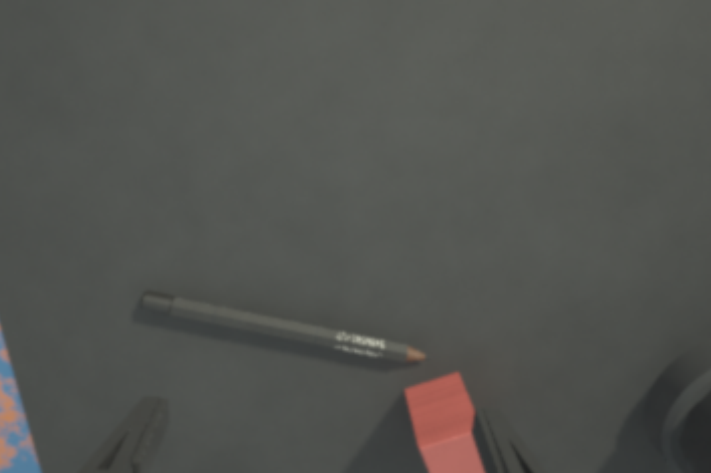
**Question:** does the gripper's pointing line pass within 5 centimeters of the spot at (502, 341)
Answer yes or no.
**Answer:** no

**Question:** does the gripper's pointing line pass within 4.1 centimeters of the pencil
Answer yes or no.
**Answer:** no

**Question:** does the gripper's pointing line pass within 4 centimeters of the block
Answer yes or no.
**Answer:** no

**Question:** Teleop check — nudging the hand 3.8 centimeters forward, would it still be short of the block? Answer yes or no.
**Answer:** yes

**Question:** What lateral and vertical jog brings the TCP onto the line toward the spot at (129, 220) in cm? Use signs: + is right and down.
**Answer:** (-9.2, -0.4)

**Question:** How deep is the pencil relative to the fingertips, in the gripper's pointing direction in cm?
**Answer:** 11.8

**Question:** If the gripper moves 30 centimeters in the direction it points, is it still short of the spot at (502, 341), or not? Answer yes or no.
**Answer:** no

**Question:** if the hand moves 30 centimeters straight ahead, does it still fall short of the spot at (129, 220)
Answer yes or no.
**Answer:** no

